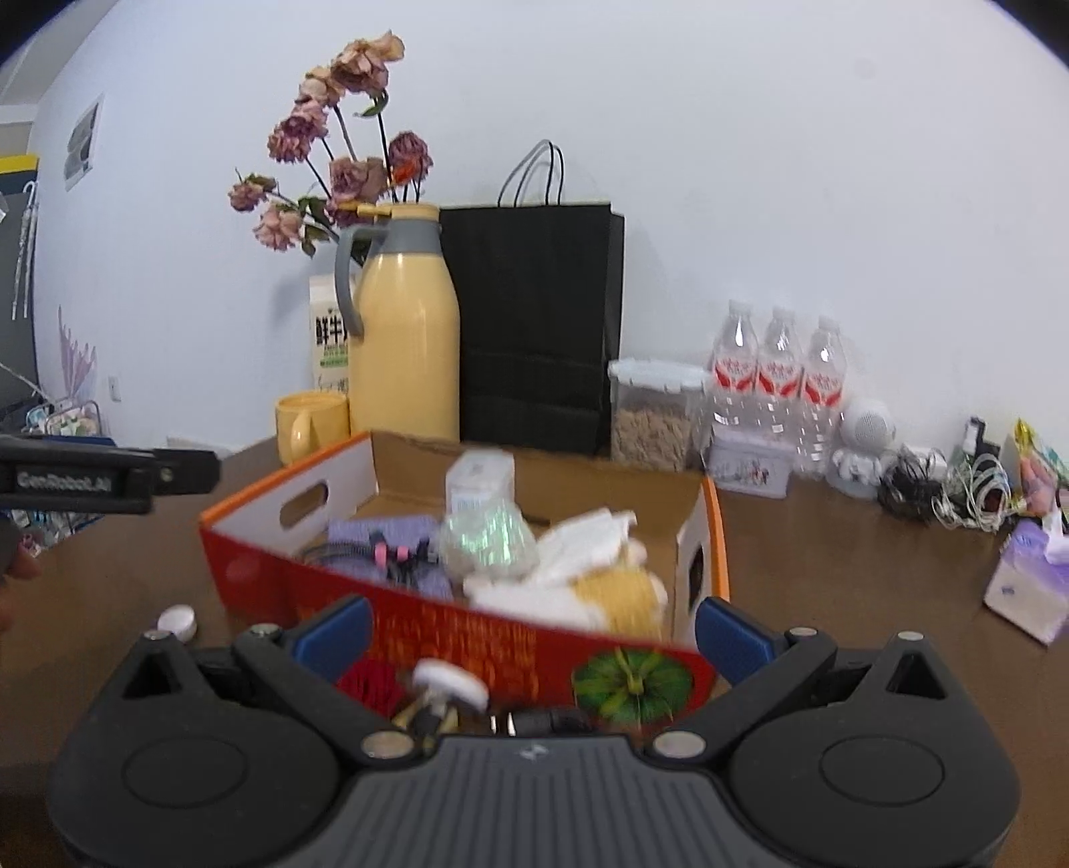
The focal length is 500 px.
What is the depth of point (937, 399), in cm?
55.7
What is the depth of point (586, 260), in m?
0.564
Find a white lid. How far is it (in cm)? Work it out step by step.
Location: (673, 378)
Opposite edges: (608, 368), (706, 382)
Apparent size = sqrt((706 - 608)^2 + (382 - 368)^2) = 99 px
Actual size ≈ 12.0 cm
Distance from the camera = focal length * actual size / apparent size = 500 * 12.0 / 99 = 60.6 cm
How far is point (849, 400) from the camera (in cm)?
60.7
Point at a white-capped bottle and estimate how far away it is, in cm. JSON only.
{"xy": [826, 360], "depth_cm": 57.6}
